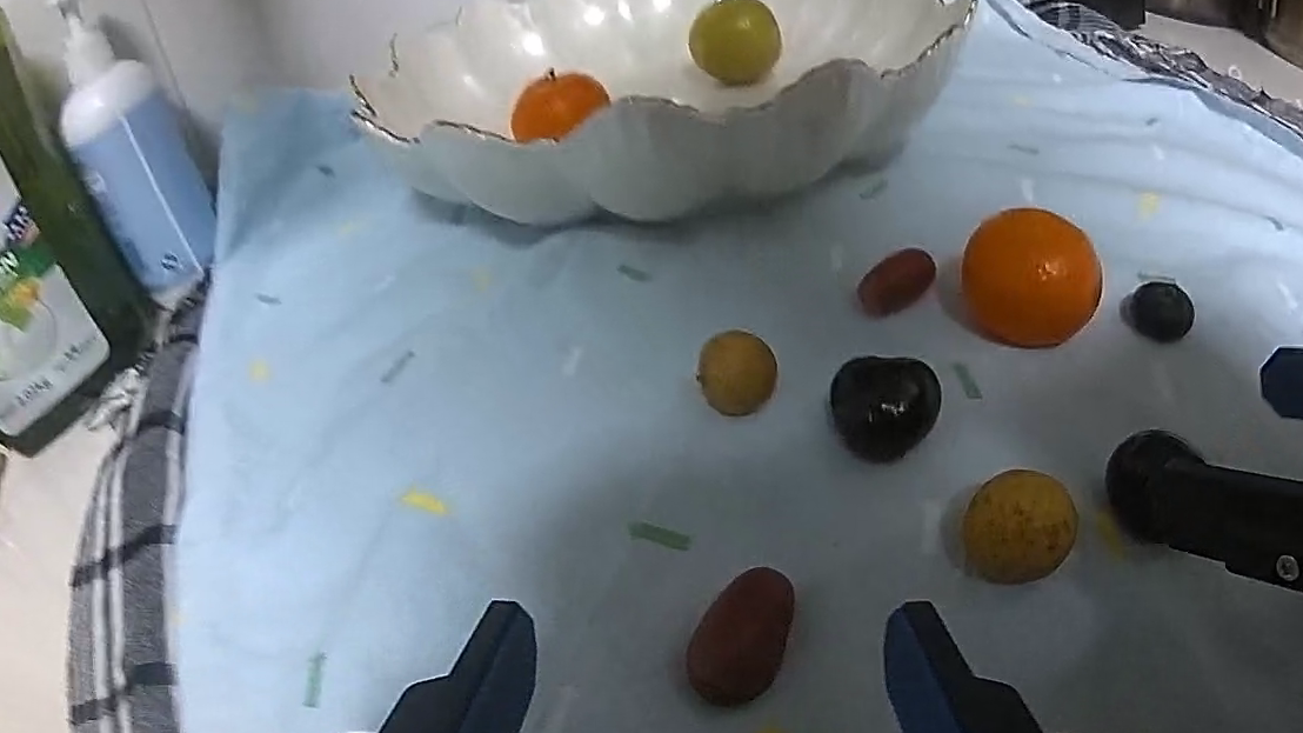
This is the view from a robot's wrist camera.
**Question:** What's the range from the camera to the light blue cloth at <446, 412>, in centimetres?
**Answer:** It's about 21.1 cm away.

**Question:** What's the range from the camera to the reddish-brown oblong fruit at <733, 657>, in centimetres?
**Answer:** It's about 14.1 cm away.

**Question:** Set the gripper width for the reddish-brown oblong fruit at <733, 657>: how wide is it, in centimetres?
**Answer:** 1.9 cm wide.

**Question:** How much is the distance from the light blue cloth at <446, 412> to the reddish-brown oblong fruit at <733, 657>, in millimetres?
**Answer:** My estimate is 121 mm.

